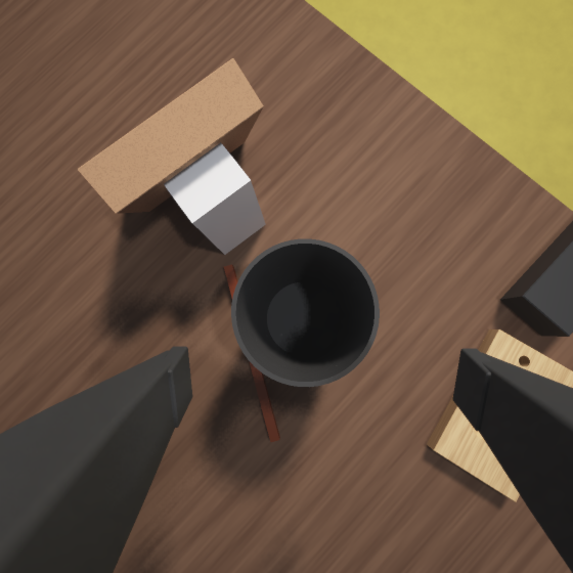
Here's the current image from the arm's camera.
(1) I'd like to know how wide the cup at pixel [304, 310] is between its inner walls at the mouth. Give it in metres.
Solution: 0.076
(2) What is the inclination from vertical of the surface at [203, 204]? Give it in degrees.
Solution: 90
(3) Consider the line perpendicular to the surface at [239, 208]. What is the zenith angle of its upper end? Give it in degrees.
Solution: 90
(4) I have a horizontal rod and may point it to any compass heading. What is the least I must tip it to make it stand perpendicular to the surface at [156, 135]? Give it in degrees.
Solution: 64
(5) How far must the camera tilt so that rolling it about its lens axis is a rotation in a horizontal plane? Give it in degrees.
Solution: 8
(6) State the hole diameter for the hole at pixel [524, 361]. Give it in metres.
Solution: 0.009
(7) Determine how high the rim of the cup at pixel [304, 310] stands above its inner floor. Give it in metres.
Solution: 0.121
